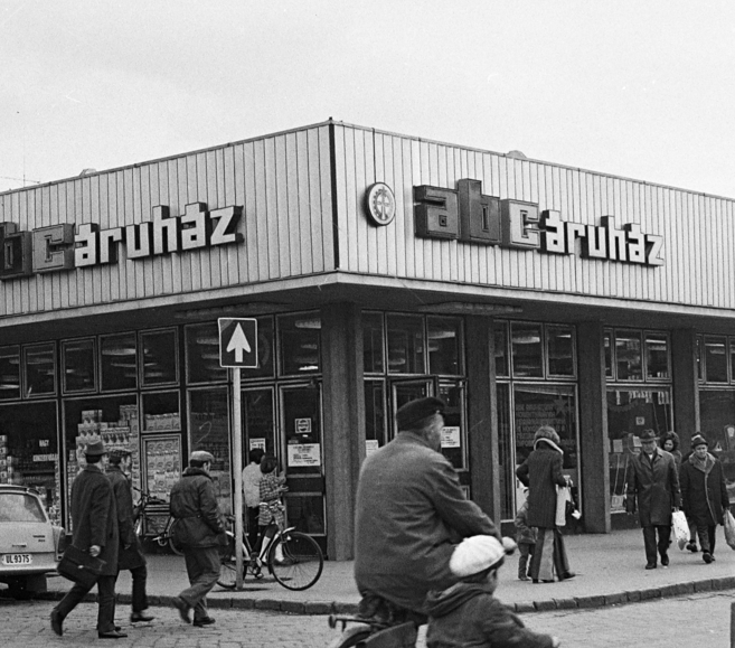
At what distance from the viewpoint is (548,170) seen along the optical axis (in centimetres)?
2564

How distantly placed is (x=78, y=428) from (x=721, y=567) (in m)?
11.8

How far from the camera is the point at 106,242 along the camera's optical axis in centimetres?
2466

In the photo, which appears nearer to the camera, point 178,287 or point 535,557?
point 535,557

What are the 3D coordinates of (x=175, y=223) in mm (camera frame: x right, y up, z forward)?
(-2876, 1499, 23698)

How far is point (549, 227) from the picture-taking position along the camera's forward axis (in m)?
25.3

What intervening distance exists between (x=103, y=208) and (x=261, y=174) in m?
3.58

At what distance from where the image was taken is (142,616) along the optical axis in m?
16.4

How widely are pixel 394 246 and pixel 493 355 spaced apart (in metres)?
4.61

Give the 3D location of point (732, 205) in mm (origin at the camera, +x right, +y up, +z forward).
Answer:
(7000, 2267, 30794)

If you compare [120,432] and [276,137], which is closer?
[276,137]

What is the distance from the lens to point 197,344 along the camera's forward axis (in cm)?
2562

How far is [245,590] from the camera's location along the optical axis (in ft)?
62.2

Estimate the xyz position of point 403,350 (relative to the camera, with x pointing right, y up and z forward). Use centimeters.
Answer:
(56, -42, 2476)

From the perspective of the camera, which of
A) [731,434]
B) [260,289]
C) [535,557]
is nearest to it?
[535,557]

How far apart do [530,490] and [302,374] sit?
611 centimetres

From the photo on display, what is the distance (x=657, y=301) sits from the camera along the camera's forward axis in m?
27.9

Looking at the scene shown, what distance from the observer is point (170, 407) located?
25936 millimetres

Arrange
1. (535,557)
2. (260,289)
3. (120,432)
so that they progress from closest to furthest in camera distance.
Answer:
1. (535,557)
2. (260,289)
3. (120,432)

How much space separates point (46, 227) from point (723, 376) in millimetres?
14338

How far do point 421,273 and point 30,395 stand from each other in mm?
8921

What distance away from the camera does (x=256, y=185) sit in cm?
2267

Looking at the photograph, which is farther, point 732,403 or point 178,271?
point 732,403
